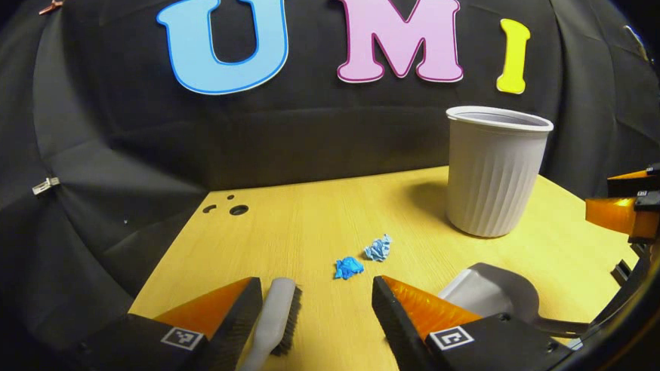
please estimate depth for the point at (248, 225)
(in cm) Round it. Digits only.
55

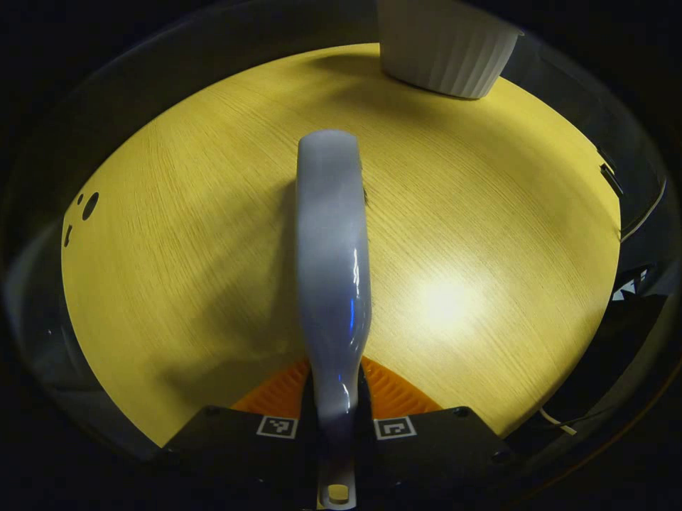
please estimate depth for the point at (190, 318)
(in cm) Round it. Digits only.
15

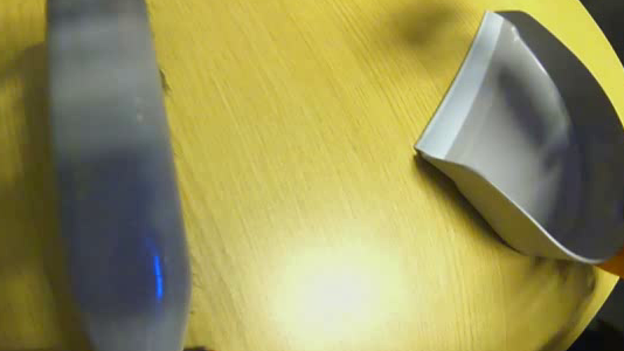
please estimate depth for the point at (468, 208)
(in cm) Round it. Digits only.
22

